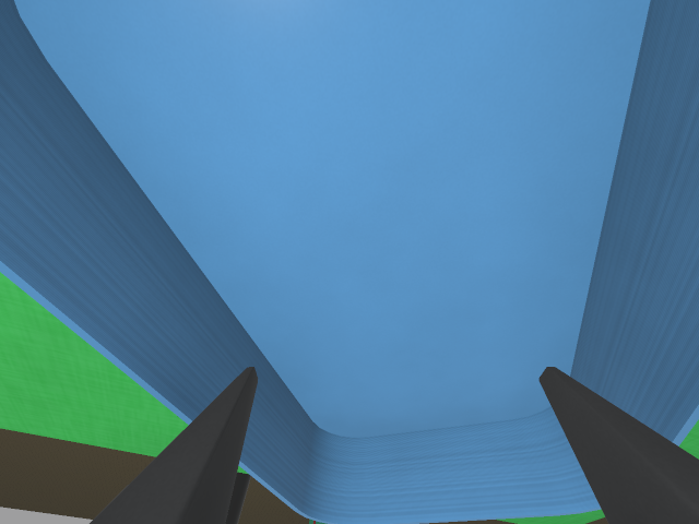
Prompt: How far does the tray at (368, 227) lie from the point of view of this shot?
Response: ~9.9 centimeters.

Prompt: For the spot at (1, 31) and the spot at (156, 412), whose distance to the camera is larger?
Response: The spot at (156, 412).

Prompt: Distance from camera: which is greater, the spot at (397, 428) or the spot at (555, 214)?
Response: The spot at (397, 428).

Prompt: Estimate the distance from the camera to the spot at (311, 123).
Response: ~8.1 centimeters.

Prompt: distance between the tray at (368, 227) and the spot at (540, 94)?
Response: ~6.4 centimeters.

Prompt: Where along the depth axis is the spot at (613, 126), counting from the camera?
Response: ~7.9 centimeters.

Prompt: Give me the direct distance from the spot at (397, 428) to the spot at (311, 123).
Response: ~19.1 centimeters.

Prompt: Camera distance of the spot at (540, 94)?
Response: ~7.6 centimeters.

